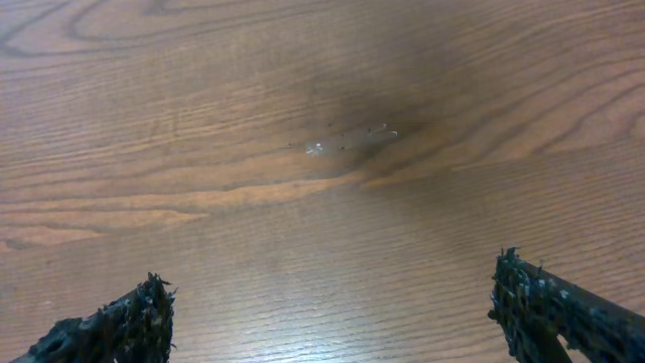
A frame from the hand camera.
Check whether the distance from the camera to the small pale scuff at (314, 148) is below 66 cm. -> yes
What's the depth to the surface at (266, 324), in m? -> About 0.267 m from the camera.
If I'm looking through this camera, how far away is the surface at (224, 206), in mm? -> That's 296 mm.
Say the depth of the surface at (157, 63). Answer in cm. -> Depth: 34.4 cm.
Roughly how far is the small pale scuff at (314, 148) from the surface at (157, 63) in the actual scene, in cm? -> Best guess: 19.8 cm.
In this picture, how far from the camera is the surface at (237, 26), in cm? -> That's 34.2 cm.
